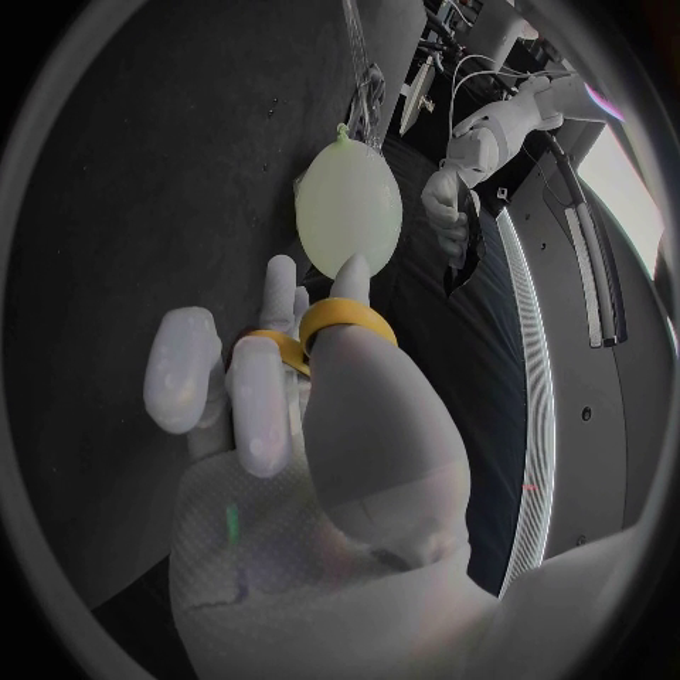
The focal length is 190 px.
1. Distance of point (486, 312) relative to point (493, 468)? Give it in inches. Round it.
35 inches
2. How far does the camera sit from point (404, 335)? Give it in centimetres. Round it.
88 centimetres
